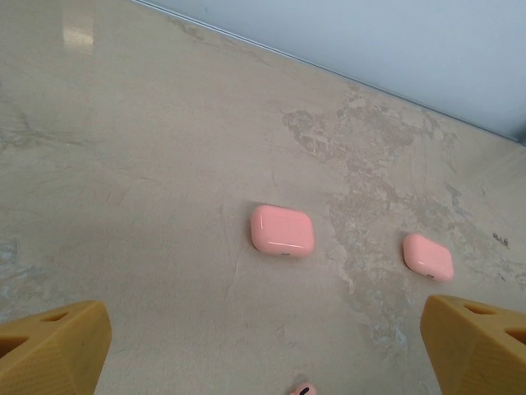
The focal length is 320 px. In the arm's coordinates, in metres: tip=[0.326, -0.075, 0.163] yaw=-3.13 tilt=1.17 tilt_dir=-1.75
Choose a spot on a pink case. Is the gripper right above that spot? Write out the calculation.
Pink case: pixel (282, 230)
Going straight down, the gripper lands at: (165, 383)
Offset right in the image ≈ 0.074 m
Offset up in the image ≈ 0.118 m
Image right, in the arm's axes = (cos(yaw), sin(yaw)) = (cos(-3.13), sin(-3.13)) = (-1.000, -0.012)
Image up, in the arm's axes = (-sin(yaw), cos(yaw)) = (0.012, -1.000)
Move = offset right × image right + offset up × image up = 0.074 × (-1.000, -0.012) + 0.118 × (0.012, -1.000) = (-0.073, -0.119) m
New position = tip + move = (0.326, -0.075) + (-0.073, -0.119) = (0.253, -0.194) m
Length of the move = √((-0.073)² + (-0.119)²) = 0.140 m
Lined up (within 0.02 m)? 0.140 ≥ 0.02, so no
